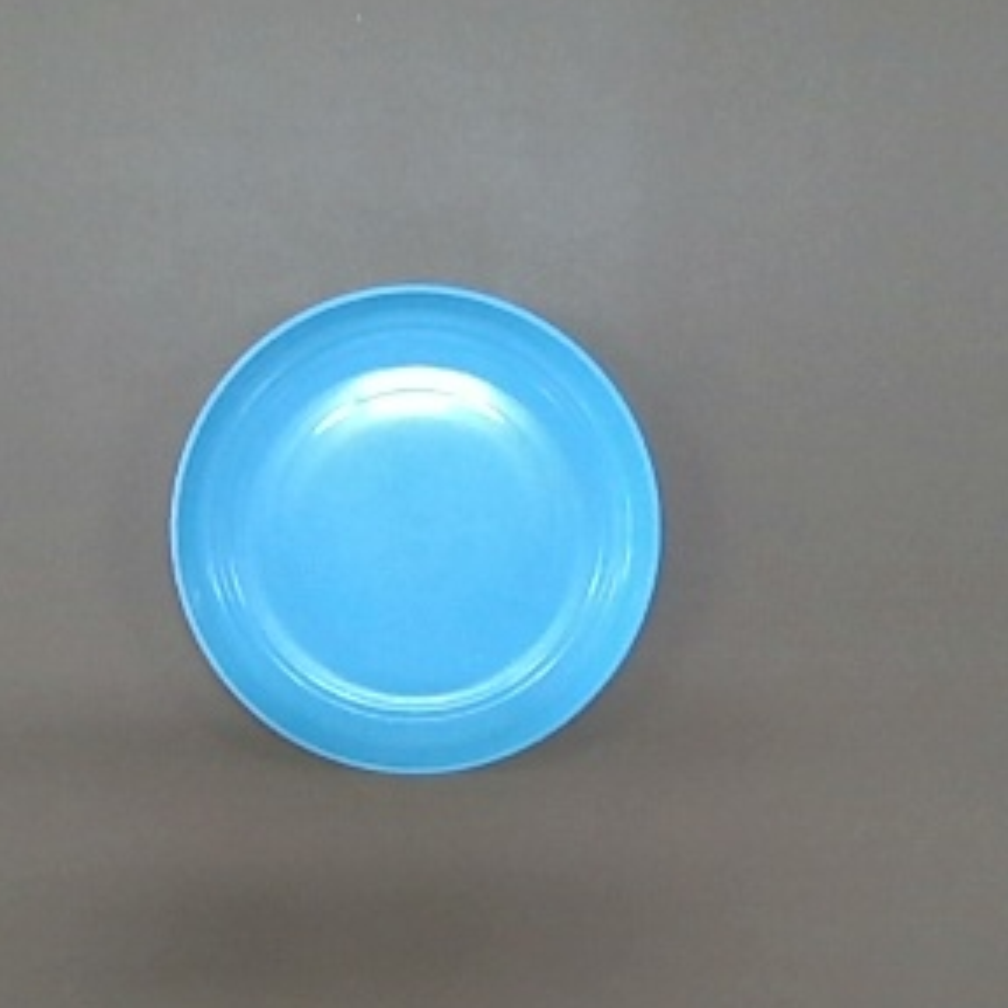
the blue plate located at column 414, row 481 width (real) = 19.7cm
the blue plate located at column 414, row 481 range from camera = 56.3cm
